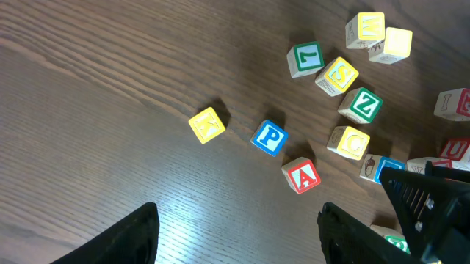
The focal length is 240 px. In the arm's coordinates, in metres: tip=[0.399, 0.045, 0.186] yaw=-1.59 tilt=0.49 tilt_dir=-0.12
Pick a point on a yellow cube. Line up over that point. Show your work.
Yellow cube: pixel (206, 124)
Spot straight below the gripper: (227, 164)
Error right in the image ≈ -0.024 m
Error up in the image ≈ 0.047 m
Image right, in the arm's axes = (cos(yaw), sin(yaw)) = (cos(-1.59), sin(-1.59)) = (-0.019, -1.000)
Image up, in the arm's axes = (-sin(yaw), cos(yaw)) = (1.000, -0.019)
Move = error right * image right + error up * image up = -0.024 * (-0.019, -1.000) + 0.047 * (1.000, -0.019) = (0.047, 0.023) m
New position = tip + move = (0.399, 0.045) + (0.047, 0.023) = (0.446, 0.068) m
Length of the move = sqrt(0.047^2 + 0.023^2) = 0.052 m
Already lined up (within 0.02 m)? 0.052 >= 0.02, so no
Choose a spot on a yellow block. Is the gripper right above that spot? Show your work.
Yellow block: pixel (341, 74)
Spot straight below the gripper: (227, 164)
Error right in the image ≈ 0.125 m
Error up in the image ≈ 0.103 m
Image right, in the arm's axes = (cos(yaw), sin(yaw)) = (cos(-1.59), sin(-1.59)) = (-0.019, -1.000)
Image up, in the arm's axes = (-sin(yaw), cos(yaw)) = (1.000, -0.019)
Move = error right * image right + error up * image up = 0.125 * (-0.019, -1.000) + 0.103 * (1.000, -0.019) = (0.101, -0.127) m
New position = tip + move = (0.399, 0.045) + (0.101, -0.127) = (0.500, -0.082) m
Length of the move = sqrt(0.101^2 + (-0.127)^2) = 0.162 m
Lined up (within 0.02 m)? 0.162 >= 0.02, so no
